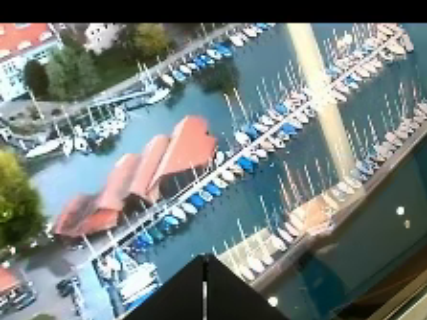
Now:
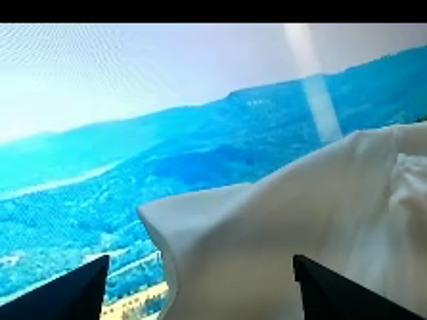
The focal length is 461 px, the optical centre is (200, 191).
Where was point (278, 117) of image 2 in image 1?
out of view
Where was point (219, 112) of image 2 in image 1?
out of view
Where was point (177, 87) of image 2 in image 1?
out of view
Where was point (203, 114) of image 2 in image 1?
out of view
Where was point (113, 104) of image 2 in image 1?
out of view
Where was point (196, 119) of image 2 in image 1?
out of view
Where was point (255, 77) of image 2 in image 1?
out of view
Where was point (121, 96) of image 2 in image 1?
out of view
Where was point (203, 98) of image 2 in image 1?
out of view
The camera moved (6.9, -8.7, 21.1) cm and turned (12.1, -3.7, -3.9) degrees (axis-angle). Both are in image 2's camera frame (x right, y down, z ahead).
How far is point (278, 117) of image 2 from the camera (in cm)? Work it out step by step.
In image 1: out of view, so can't triangulate
Estimated depth ~ 39.7 cm
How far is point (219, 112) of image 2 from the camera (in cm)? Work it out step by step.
In image 1: out of view, so can't triangulate
Estimated depth ~ 37.4 cm
